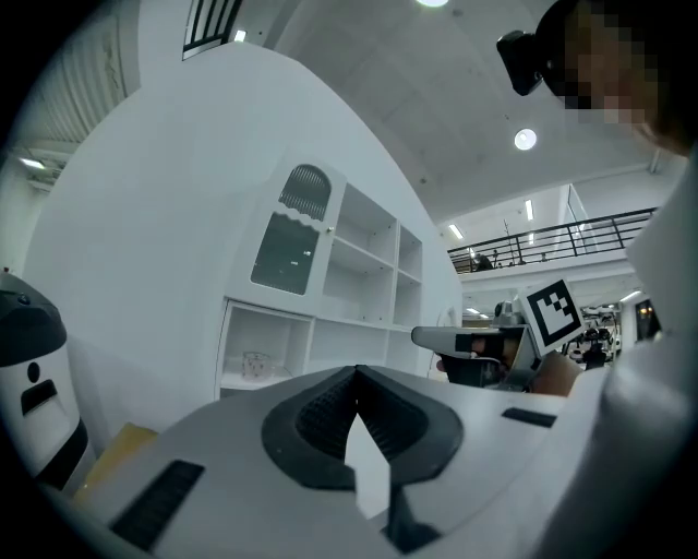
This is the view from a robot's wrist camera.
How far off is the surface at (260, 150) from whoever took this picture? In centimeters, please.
The surface at (260, 150) sits about 66.7 cm away.

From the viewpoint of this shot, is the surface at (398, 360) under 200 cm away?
Yep.

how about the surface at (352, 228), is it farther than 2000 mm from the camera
Nope.

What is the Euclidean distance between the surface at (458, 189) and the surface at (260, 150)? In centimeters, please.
Roughly 551.3 cm.

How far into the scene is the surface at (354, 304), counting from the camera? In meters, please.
Roughly 0.964 m from the viewpoint.

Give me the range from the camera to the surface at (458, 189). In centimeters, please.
Approximately 411.8 cm.

